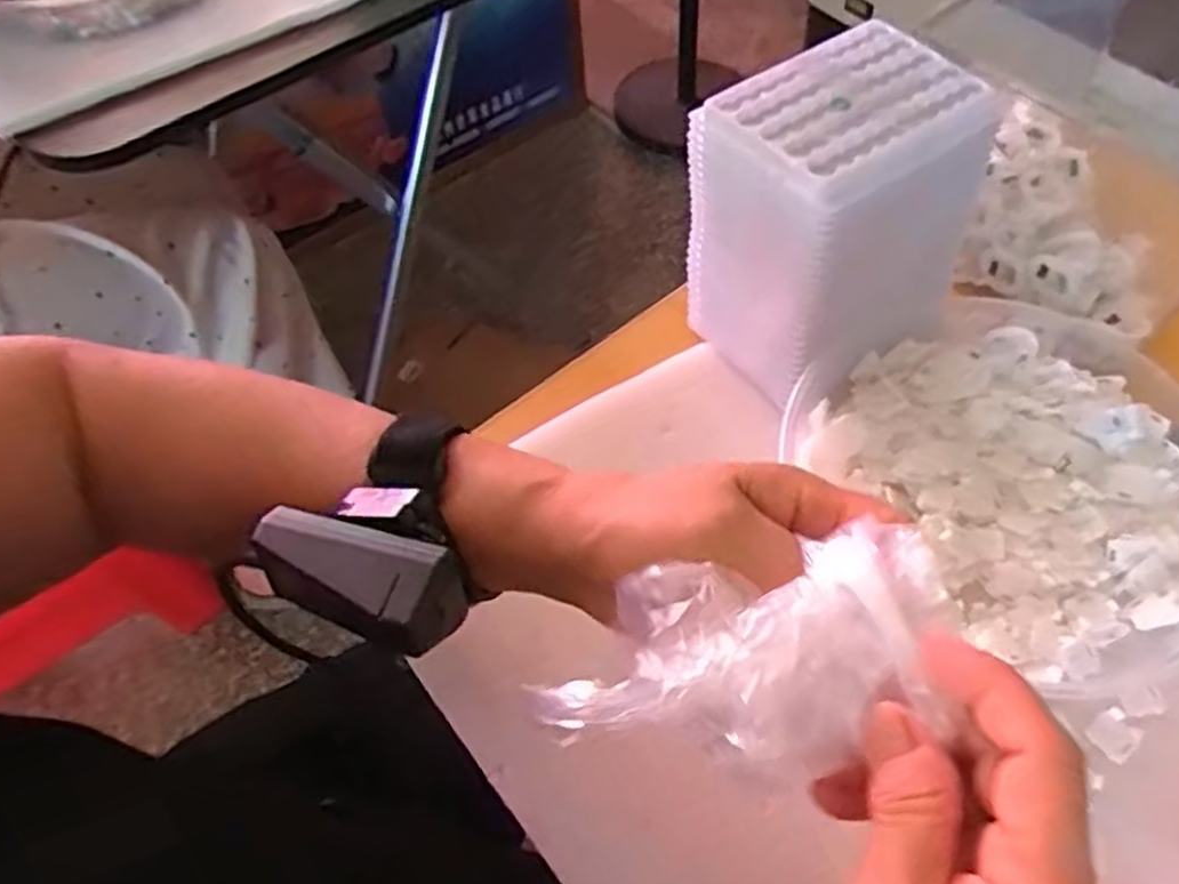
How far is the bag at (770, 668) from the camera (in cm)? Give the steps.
Edge pixels: (533, 703), (943, 610)
True span ≈ 12.4 cm
Apparent span = √((943 - 533)² + (703 - 610)²) = 420 px
Focal length ≈ 820 px
Distance = focal length × true span / apparent span = 820 × 12.4 / 420 = 24.2 cm
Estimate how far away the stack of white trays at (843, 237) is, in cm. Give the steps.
Edge pixels: (783, 61), (783, 407)
True span ≈ 18.7 cm
Apparent span = 407 - 61 = 346 px
Distance = focal length × true span / apparent span = 820 × 18.7 / 346 = 44.3 cm
